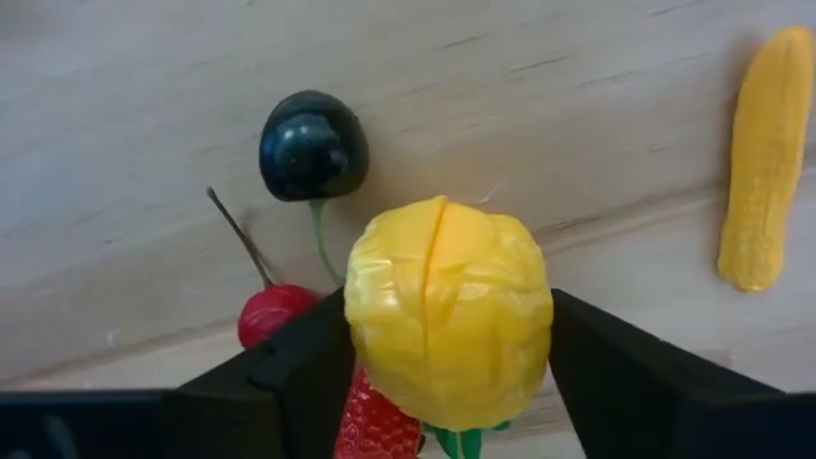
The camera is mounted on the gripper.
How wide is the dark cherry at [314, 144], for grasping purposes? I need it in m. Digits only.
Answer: 0.024
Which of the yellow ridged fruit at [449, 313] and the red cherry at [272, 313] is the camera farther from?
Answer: red cherry
